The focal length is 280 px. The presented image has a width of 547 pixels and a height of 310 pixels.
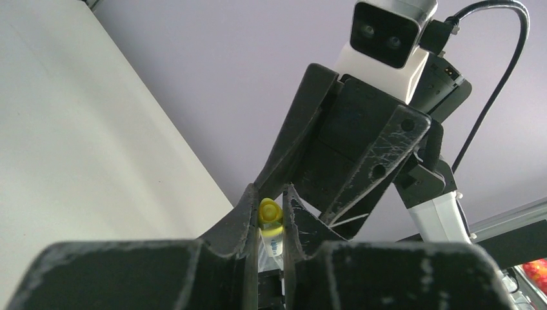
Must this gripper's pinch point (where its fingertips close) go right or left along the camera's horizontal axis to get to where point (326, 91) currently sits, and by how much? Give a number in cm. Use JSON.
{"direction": "right", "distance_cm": 3.6}

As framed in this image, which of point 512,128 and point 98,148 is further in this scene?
point 512,128

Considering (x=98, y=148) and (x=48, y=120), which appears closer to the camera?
(x=48, y=120)

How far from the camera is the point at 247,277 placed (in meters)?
0.07

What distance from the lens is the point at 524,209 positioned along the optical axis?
0.67 meters

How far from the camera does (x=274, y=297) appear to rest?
0.47 meters

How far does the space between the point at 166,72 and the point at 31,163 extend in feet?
1.39

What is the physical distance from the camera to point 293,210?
0.336ft

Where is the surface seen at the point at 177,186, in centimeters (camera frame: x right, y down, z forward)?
(-21.7, 6.7, 61.8)

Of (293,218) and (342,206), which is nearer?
(293,218)

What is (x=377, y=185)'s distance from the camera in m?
0.18

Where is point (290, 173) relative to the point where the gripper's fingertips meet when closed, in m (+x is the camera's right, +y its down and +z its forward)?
(0.013, -0.005, 0.049)

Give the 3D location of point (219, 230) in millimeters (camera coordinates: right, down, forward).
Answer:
(-17, 23, 86)

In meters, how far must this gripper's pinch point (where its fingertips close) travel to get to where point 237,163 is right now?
0.65

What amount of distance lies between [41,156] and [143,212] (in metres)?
0.18

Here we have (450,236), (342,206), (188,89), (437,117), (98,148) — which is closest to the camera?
(342,206)

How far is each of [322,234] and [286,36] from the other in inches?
25.63

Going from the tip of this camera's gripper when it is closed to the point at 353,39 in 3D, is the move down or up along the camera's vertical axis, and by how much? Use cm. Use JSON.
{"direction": "up", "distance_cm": 9.7}

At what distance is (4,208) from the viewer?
341 millimetres

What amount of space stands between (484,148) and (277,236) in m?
0.72

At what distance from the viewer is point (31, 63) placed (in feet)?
1.54

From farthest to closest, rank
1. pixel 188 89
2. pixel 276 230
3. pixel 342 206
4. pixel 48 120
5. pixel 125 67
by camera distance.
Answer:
pixel 188 89 → pixel 125 67 → pixel 48 120 → pixel 342 206 → pixel 276 230

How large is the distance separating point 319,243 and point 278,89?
0.66m

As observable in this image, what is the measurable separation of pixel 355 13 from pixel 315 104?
0.06 m

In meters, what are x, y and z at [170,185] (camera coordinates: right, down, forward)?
(-0.227, 0.063, 0.601)

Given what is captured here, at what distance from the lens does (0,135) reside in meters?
0.38

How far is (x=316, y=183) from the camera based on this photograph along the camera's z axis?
21.0cm
